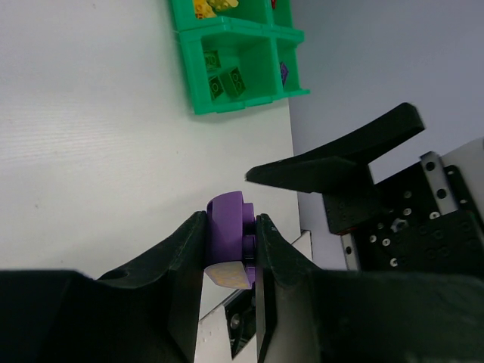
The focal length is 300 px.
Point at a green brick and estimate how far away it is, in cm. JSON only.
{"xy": [234, 86], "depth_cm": 52.5}
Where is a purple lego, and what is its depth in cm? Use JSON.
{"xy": [231, 247], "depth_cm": 12.0}
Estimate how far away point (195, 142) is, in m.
0.48
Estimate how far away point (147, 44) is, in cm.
40.7
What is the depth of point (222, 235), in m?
0.12
